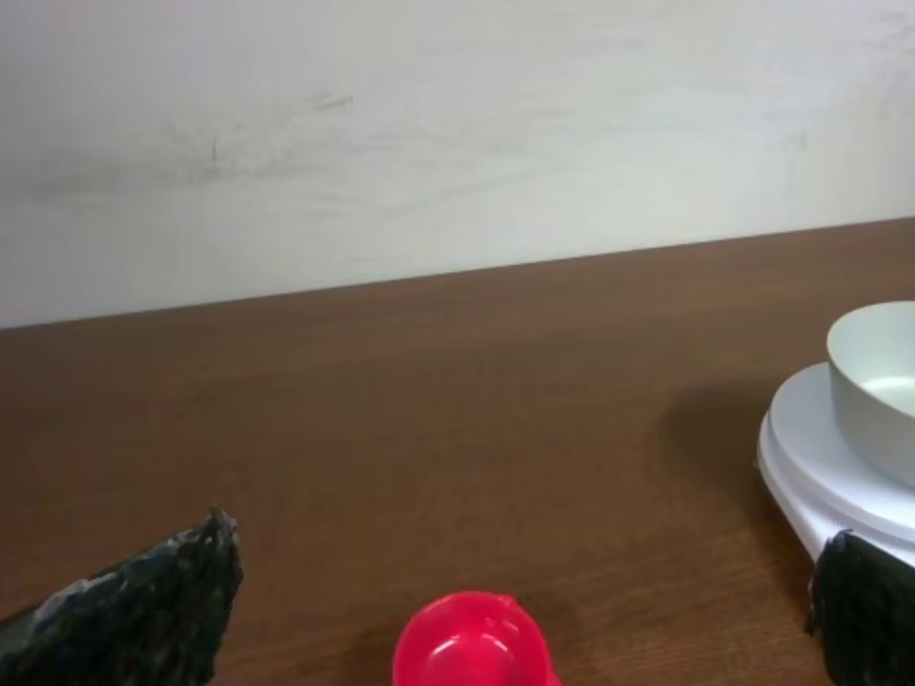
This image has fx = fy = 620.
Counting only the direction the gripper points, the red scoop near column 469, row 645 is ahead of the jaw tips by 4.0 in.
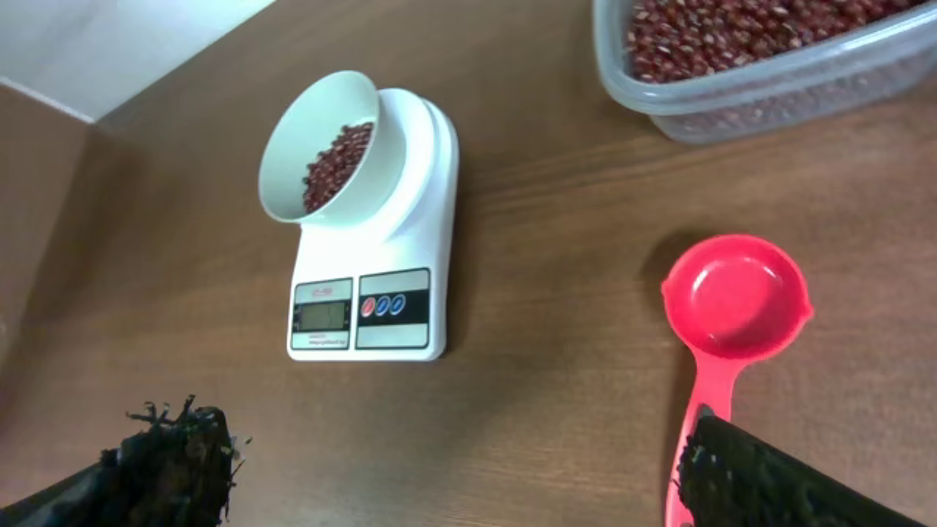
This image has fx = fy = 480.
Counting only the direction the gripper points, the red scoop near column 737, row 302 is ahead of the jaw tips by 5.1 in.
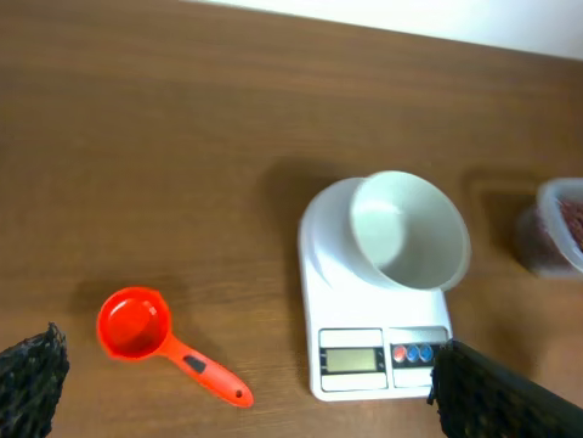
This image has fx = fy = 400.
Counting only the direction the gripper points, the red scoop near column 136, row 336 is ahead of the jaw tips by 7.5 in.
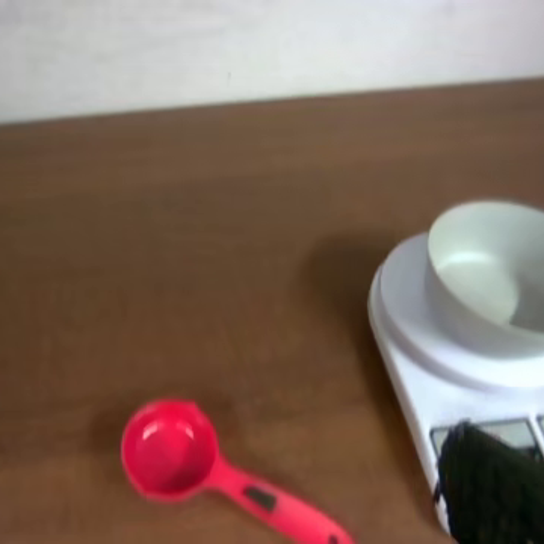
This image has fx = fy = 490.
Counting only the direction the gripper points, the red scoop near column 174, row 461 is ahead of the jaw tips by 6.1 in.
